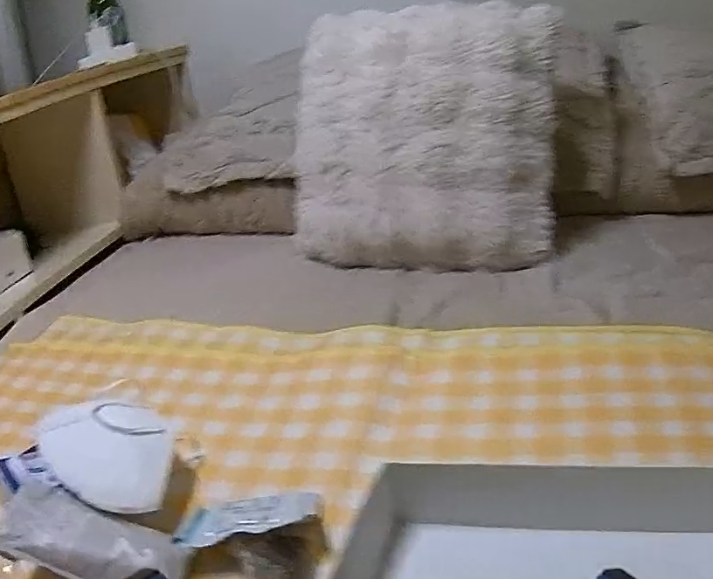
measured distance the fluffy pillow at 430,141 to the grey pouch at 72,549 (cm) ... 60.6
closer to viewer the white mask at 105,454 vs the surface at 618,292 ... white mask at 105,454
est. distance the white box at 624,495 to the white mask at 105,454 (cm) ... 37.0
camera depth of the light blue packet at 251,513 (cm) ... 42.4
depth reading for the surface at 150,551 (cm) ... 39.6
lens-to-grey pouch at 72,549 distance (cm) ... 37.6
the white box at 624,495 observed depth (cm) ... 35.9
